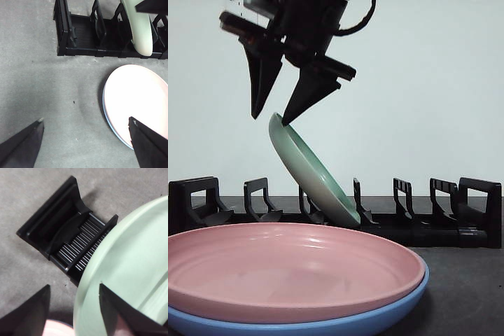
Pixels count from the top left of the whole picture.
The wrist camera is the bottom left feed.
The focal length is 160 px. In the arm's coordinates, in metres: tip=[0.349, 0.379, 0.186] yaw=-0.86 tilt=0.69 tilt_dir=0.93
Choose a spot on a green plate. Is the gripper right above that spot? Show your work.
Green plate: at (134, 272)
Going straight down, the gripper lands at: (75, 289)
Offset right in the picture: about 0.057 m
Offset up in the picture: about 0.022 m
Picture right, in the arm's axes = (cos(yaw), sin(yaw)) = (cos(-0.86), sin(-0.86)) = (0.652, -0.758)
Picture up, in the arm's axes = (-sin(yaw), cos(yaw)) = (0.758, 0.652)
Move = offset right * picture right + offset up * picture up = 0.057 * (0.652, -0.758) + 0.022 * (0.758, 0.652) = (0.054, -0.029) m
New position = tip + move = (0.349, 0.379) + (0.054, -0.029) = (0.403, 0.350) m
Distance to move = sqrt(0.054^2 + (-0.029)^2) = 0.061 m
Lined up (within 0.02 m)? 0.061 >= 0.02, so no
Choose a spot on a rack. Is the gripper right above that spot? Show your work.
Rack: at (60, 235)
Going straight down, the gripper lands at: (75, 289)
Offset right in the picture: about -0.043 m
Offset up in the picture: about 0.097 m
Picture right, in the arm's axes = (cos(yaw), sin(yaw)) = (cos(-0.86), sin(-0.86)) = (0.652, -0.758)
Picture up, in the arm's axes = (-sin(yaw), cos(yaw)) = (0.758, 0.652)
Move = offset right * picture right + offset up * picture up = -0.043 * (0.652, -0.758) + 0.097 * (0.758, 0.652) = (0.045, 0.096) m
New position = tip + move = (0.349, 0.379) + (0.045, 0.096) = (0.394, 0.475) m
Distance to move = sqrt(0.045^2 + 0.096^2) = 0.106 m
Lined up (within 0.02 m)? 0.106 >= 0.02, so no
